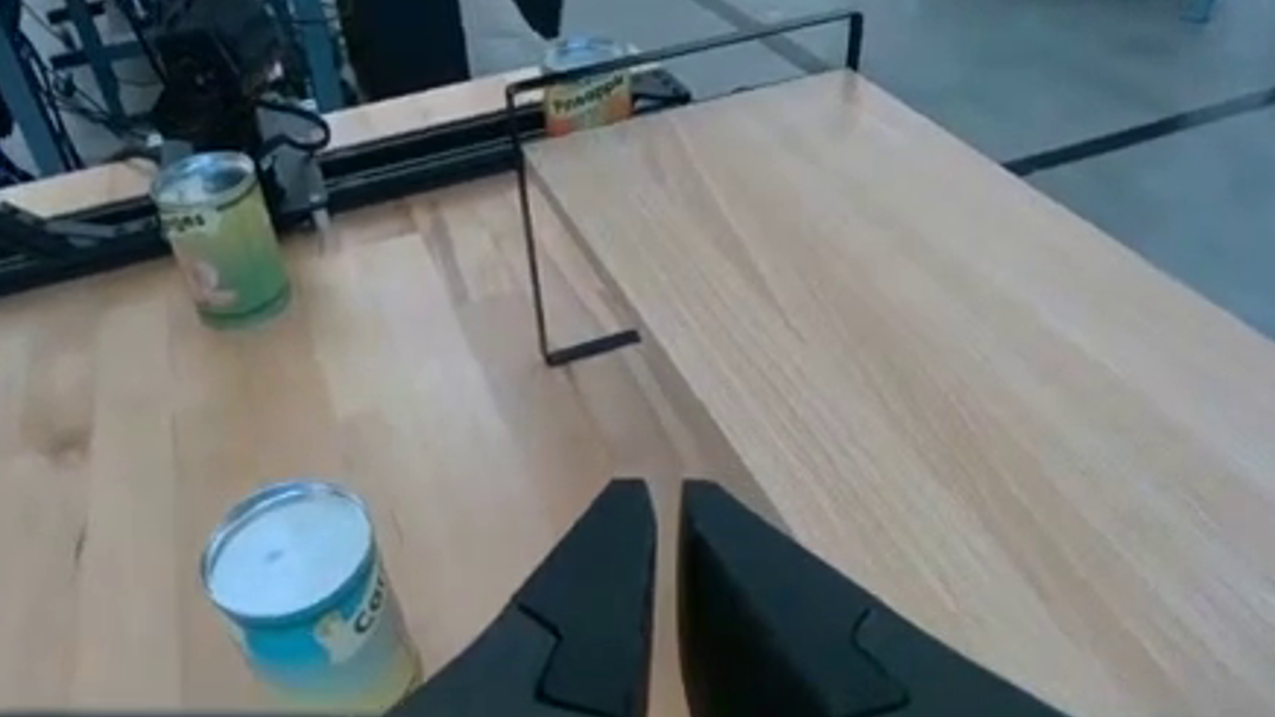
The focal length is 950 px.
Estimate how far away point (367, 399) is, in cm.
58.1
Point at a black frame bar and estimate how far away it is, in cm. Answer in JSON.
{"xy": [557, 355], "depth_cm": 59.4}
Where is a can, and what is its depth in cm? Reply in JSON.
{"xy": [296, 586], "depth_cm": 35.5}
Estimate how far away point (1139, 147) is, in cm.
248.2
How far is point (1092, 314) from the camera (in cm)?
35.2
